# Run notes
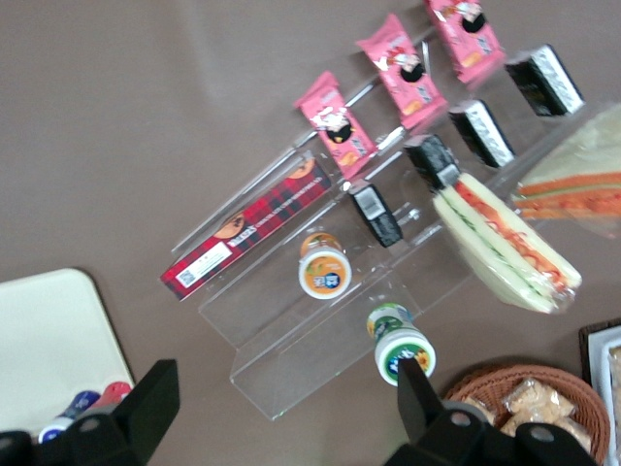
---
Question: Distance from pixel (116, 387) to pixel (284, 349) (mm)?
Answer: About 332 millimeters, straight-line.

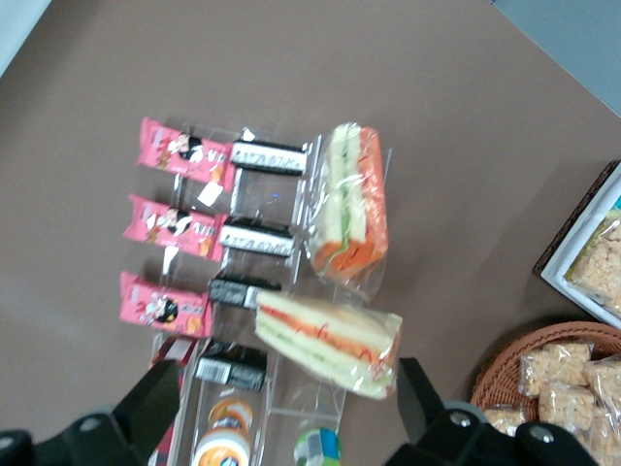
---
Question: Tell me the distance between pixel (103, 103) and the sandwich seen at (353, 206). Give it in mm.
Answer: Close to 395 millimeters.

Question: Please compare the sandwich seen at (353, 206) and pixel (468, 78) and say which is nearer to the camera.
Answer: The closer one is the sandwich seen at (353, 206).

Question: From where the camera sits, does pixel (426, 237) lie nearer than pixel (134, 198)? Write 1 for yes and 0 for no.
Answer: 0

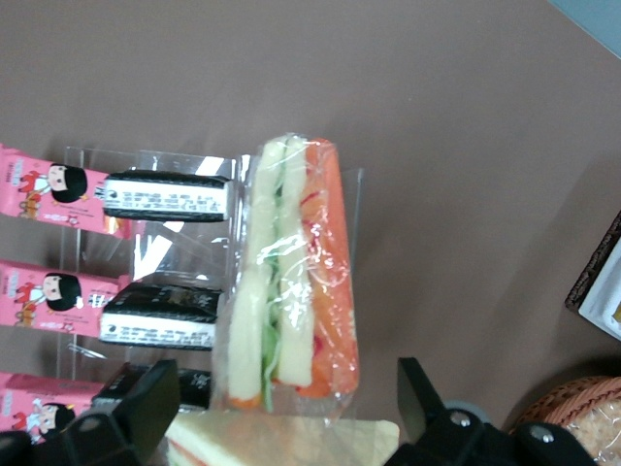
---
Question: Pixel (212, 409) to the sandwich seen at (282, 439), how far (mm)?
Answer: Looks like 54 millimeters.

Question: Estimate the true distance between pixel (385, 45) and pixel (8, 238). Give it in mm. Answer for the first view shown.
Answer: About 600 millimeters apart.

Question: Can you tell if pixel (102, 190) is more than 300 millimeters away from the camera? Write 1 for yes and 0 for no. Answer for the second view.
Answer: 1

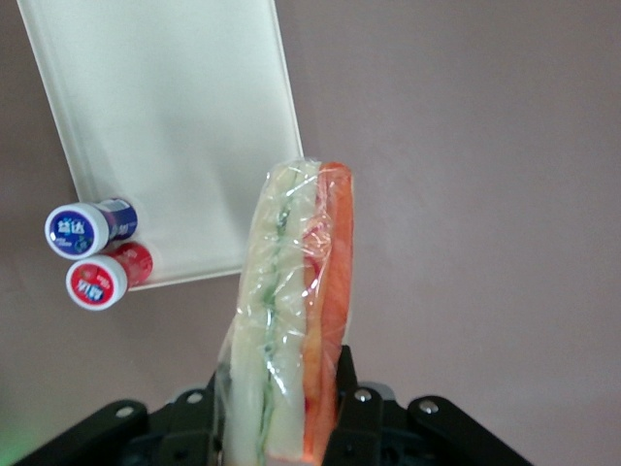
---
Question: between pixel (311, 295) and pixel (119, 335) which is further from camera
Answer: It's pixel (119, 335).

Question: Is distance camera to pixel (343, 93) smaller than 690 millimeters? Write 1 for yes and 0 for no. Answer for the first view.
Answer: 1

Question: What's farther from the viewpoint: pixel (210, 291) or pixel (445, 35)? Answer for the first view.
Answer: The farther one is pixel (210, 291).

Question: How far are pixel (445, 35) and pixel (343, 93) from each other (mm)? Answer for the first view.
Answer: 144 millimeters

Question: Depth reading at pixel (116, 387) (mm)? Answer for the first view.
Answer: The camera is 605 millimeters from pixel (116, 387).

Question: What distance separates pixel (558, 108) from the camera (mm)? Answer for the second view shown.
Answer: Its depth is about 528 millimeters.

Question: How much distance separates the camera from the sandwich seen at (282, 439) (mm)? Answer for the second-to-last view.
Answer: It's roughly 208 millimeters from the lens.

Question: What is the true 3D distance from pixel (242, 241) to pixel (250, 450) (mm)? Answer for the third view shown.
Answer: That's roughly 110 millimeters.

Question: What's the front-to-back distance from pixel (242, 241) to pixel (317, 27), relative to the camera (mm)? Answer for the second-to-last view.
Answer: Pixel (317, 27) sits 165 millimeters further back.

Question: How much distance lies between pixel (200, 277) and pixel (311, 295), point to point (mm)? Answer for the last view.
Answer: I get 329 millimeters.

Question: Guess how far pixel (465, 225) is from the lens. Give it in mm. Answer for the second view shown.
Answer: Around 538 millimeters.

